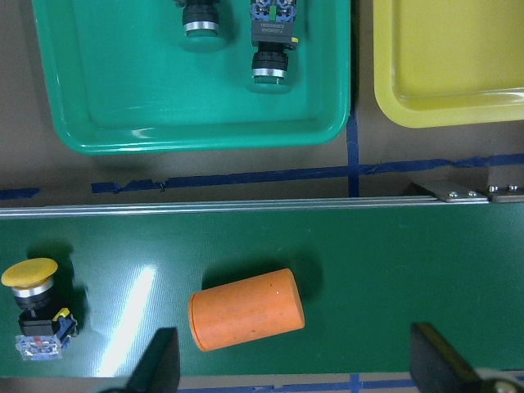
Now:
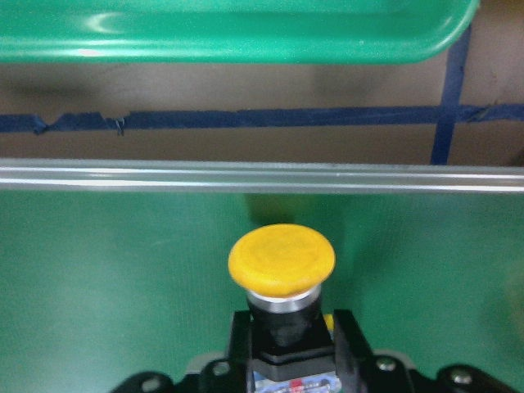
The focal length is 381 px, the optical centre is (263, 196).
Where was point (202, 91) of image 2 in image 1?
[209, 164]
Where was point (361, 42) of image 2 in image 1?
[290, 135]
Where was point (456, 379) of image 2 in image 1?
on the gripper
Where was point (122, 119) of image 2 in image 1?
[164, 182]
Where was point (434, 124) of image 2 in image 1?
[346, 177]
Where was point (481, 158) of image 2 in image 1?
[380, 195]
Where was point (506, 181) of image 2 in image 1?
[368, 203]
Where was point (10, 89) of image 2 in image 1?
[102, 169]
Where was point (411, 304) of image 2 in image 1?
[329, 278]
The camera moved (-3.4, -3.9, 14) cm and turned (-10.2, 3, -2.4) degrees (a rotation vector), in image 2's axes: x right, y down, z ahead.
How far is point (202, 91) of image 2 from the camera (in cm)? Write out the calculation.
Match in image 1: (209, 164)
Lens distortion: small
With the camera's turn undone = (209, 164) rotated by (10.2, -3, 2.4) degrees = (189, 90)
Disparity in x = 189 - 202 = -13 px
Pixels from centre = 189 - 263 = -74 px
Depth = (focal length * move right - pixels from centre * move ahead) / disparity = (381 * (-3.4) - (-74) * 14) / (-13) = (-1295.4 - (-1036)) / (-13) = -259.4 / (-13) = 20.0 cm
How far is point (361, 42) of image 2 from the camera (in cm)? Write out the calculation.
Match in image 1: (290, 135)
Lens distortion: small
With the camera's turn undone = (290, 135) rotated by (10.2, -3, 2.4) degrees = (275, 64)
Disparity in x = 275 - 361 = -86 px
Pixels from centre = 275 - 263 = 12 px
Depth = (focal length * move right - pixels from centre * move ahead) / disparity = (381 * (-3.4) - 12 * 14) / (-86) = (-1295.4 - 168) / (-86) = -1463.4 / (-86) = 17.0 cm
